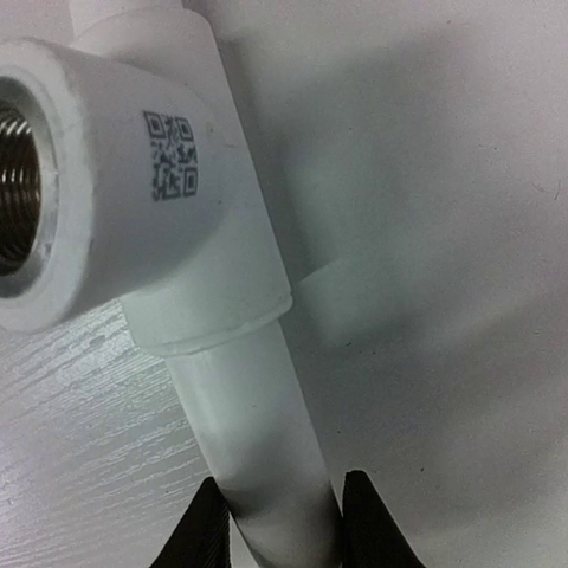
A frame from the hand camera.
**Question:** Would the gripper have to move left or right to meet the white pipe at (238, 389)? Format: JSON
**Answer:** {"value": "left"}

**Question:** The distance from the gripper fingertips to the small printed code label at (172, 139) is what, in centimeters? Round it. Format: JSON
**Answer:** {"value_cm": 8}

